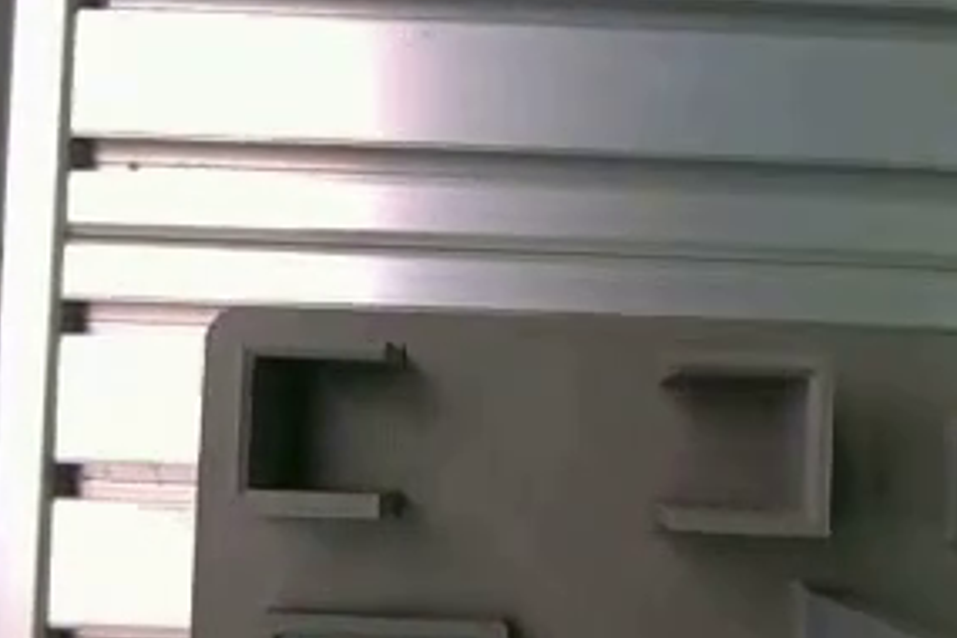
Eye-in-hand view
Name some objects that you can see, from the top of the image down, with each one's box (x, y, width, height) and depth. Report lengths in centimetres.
gray plastic block: [235, 339, 171, 181], 30.7 cm
gray plastic block: [655, 356, 178, 181], 31.6 cm

